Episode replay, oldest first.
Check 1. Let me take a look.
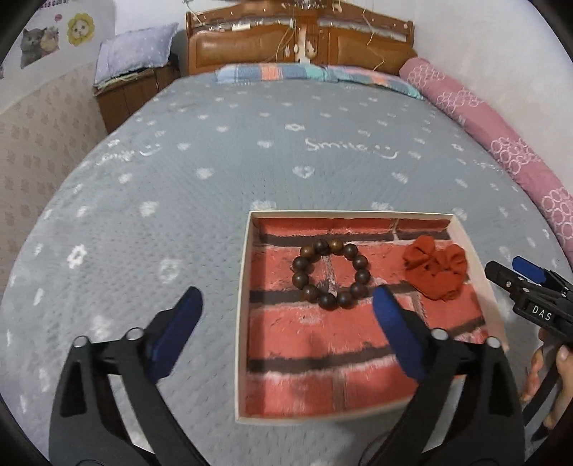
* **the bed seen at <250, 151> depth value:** 46 cm
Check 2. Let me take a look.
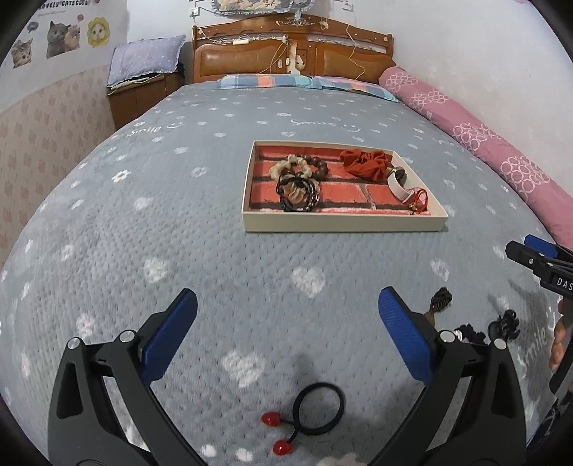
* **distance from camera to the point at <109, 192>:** 35 cm
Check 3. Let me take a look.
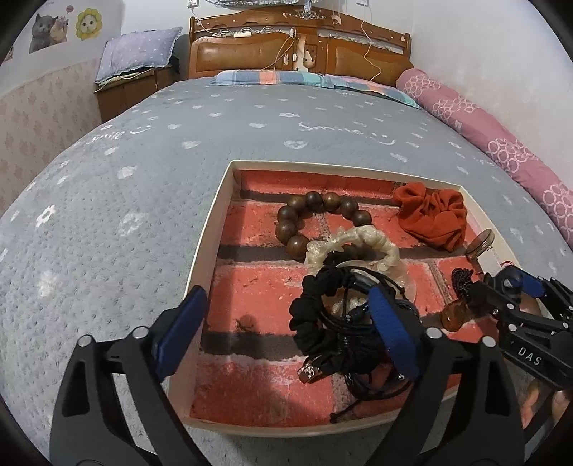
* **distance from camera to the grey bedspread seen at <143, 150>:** 33 cm
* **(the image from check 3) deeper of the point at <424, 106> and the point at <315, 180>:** the point at <424, 106>
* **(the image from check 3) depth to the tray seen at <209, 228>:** 16 cm
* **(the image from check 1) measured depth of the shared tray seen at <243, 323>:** 20 cm
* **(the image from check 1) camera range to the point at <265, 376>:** 18 cm
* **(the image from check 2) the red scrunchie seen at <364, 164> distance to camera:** 40 cm
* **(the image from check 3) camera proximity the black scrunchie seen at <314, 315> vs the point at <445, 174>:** the black scrunchie seen at <314, 315>
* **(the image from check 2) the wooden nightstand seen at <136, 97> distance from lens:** 123 cm
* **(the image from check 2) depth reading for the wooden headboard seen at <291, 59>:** 142 cm
